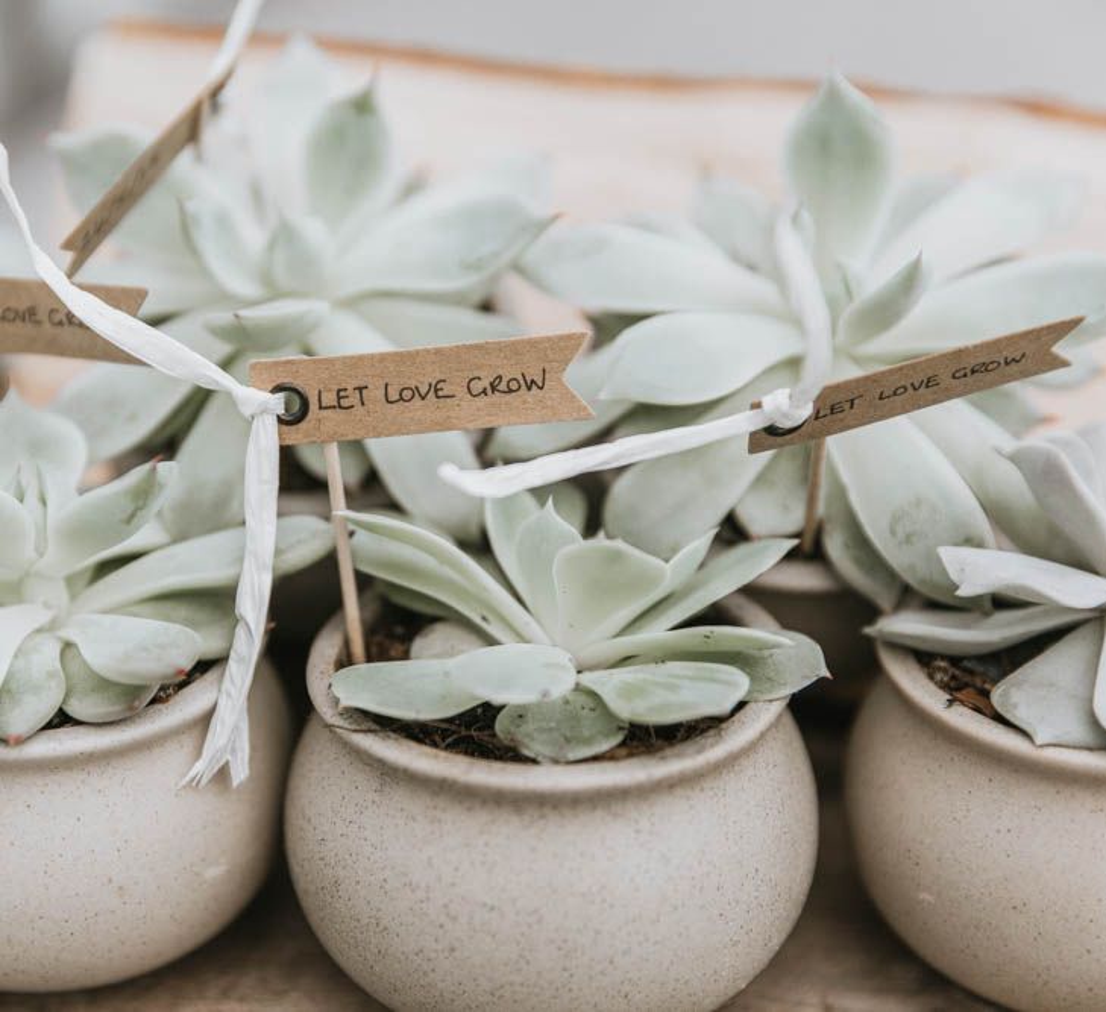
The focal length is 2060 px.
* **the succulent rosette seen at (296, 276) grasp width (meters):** 0.10
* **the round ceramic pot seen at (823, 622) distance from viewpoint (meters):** 0.36
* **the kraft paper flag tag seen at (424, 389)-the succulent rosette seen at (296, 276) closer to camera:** kraft paper flag tag
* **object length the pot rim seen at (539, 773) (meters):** 0.07
